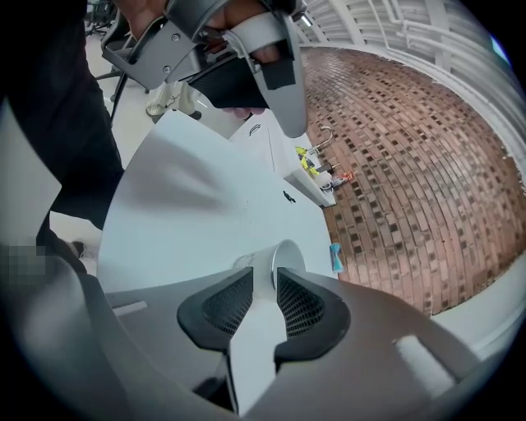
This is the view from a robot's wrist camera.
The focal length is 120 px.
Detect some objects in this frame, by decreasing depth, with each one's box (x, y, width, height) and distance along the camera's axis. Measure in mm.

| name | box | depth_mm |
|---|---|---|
| white box | [229, 109, 106, 98] | 774 |
| blue object | [330, 243, 14, 30] | 546 |

